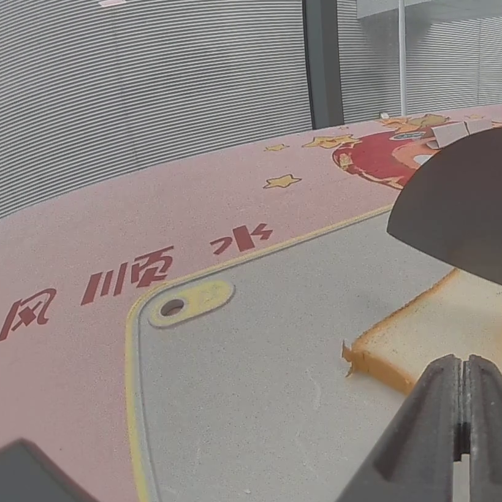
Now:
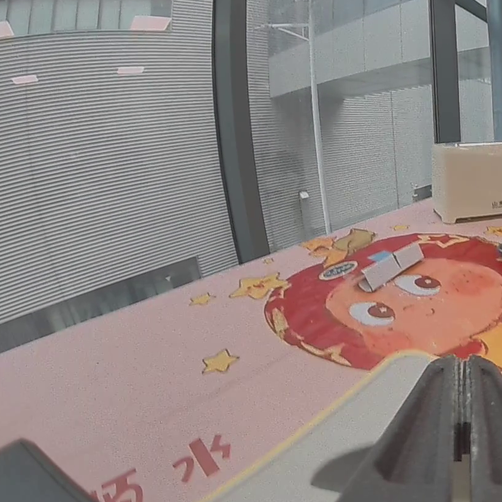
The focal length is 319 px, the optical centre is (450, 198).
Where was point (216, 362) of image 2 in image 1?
[278, 182]
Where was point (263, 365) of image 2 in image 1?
[322, 185]
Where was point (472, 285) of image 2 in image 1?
out of view
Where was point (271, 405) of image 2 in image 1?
[320, 209]
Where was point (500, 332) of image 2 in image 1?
out of view
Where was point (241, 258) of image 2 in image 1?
hidden
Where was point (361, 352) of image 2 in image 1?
hidden
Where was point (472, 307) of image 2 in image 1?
out of view
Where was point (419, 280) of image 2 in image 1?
hidden
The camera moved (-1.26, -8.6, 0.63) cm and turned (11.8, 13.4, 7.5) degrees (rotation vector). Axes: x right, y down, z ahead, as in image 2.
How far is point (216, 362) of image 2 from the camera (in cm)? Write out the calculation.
In image 1: (278, 182)
Lens distortion: too large to triangulate
Estimated depth ~ 23.4 cm
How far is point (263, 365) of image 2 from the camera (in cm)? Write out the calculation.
In image 1: (322, 185)
Lens distortion: too large to triangulate
Estimated depth ~ 23.8 cm
